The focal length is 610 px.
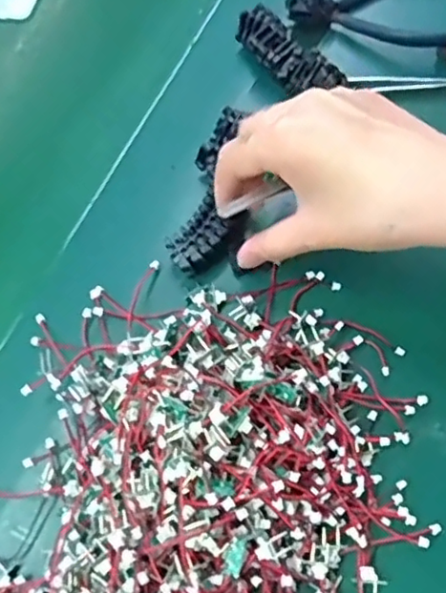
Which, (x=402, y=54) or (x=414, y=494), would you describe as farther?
(x=402, y=54)

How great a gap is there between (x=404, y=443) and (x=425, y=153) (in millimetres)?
149

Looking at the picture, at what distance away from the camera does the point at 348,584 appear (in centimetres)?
28.9

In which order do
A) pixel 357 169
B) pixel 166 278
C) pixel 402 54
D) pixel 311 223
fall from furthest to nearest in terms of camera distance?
pixel 402 54
pixel 166 278
pixel 311 223
pixel 357 169

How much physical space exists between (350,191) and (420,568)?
0.615 ft

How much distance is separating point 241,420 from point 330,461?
59 mm

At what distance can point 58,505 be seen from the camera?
0.317 metres

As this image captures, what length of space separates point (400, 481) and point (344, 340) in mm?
80

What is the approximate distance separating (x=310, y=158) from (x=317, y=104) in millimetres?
26

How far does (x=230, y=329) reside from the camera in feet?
1.105

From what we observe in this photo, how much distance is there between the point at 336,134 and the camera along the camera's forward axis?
268 mm

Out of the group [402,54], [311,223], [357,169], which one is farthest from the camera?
[402,54]

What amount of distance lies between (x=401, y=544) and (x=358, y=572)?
25 mm

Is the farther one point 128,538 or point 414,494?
point 414,494

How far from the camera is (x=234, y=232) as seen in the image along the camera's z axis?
1.188 ft

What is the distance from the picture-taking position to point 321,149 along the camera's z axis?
0.880 ft

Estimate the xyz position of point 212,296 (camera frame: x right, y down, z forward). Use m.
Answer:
(-0.006, 0.000, 0.351)

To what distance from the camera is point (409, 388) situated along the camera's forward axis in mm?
324

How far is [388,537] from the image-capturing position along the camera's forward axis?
29.3 centimetres

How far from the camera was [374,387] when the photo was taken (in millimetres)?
321

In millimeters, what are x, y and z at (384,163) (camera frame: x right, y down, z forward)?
(71, -59, 264)

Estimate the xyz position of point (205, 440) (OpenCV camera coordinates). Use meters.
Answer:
(-0.007, 0.065, 0.276)

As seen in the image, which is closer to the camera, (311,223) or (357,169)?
(357,169)
